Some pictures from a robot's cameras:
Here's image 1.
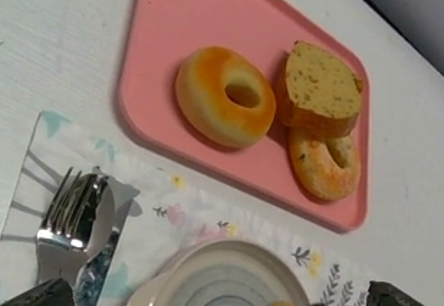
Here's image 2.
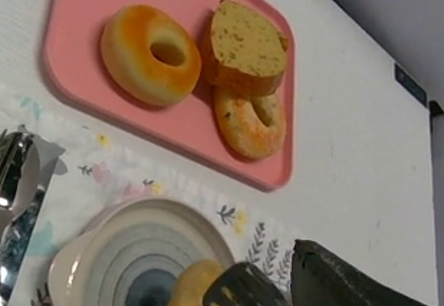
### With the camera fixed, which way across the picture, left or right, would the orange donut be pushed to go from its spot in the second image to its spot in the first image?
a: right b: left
a

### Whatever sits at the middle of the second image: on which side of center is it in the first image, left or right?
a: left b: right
b

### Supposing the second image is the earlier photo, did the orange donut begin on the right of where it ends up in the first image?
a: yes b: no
b

